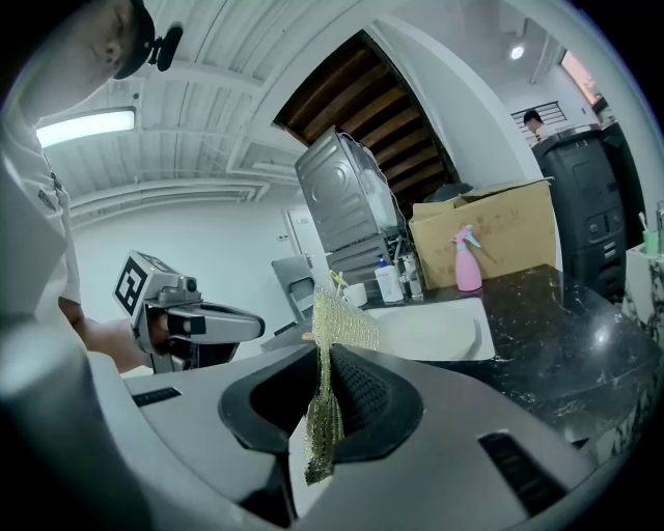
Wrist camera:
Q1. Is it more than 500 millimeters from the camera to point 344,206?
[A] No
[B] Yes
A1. [B] Yes

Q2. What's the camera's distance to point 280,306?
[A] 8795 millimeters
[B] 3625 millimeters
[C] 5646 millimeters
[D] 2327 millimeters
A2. [D] 2327 millimeters

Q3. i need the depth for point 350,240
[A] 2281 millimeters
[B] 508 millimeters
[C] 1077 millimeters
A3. [C] 1077 millimeters

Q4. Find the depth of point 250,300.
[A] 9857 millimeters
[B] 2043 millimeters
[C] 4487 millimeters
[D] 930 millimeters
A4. [B] 2043 millimeters

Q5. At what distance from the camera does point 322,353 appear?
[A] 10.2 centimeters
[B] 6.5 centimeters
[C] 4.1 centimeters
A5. [A] 10.2 centimeters

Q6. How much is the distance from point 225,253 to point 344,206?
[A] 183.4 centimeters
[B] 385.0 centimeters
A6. [A] 183.4 centimeters

